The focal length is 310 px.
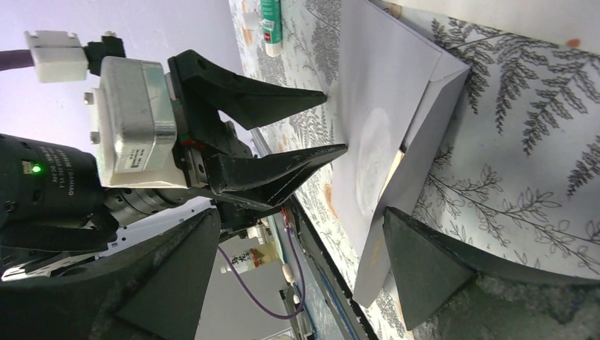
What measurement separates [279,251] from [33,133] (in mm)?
765

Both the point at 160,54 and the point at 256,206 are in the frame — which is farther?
the point at 160,54

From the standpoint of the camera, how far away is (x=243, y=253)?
3.787ft

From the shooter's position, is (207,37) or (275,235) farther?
(275,235)

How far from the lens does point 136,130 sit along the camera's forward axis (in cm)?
12.8

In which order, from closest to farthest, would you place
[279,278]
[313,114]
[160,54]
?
[313,114]
[160,54]
[279,278]

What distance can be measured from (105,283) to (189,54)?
0.539 ft

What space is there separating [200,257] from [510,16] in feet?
0.45

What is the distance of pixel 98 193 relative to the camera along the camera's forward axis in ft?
0.65

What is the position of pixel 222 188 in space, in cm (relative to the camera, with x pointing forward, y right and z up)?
(17.3, -4.5, -0.9)

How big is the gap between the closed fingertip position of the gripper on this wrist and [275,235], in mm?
953

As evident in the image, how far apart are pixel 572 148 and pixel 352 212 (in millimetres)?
202

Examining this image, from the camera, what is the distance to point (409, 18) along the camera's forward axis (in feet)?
0.46

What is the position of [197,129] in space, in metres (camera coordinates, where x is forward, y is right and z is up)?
(0.186, -0.064, 0.026)

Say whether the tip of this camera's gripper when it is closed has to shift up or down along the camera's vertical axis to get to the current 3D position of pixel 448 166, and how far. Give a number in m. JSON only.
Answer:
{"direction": "up", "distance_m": 0.021}

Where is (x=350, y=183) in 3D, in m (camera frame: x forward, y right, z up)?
(0.268, 0.042, -0.009)

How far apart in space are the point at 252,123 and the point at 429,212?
16.0cm

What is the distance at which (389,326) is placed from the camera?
0.29 metres

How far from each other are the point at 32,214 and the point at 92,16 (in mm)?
632

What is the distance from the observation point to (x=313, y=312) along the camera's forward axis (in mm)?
756

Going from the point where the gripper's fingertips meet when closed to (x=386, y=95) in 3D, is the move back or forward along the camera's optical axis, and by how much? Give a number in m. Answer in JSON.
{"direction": "forward", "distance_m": 0.025}

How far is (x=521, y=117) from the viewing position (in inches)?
4.12

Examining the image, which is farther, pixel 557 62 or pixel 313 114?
pixel 313 114

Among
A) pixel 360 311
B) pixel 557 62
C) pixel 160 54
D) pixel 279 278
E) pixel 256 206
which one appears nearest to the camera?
pixel 557 62

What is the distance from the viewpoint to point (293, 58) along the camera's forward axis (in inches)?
12.65

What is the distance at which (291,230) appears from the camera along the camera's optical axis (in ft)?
2.26

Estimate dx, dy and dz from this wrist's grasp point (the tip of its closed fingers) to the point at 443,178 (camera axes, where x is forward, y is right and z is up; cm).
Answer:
(0.4, 7.1, 1.6)
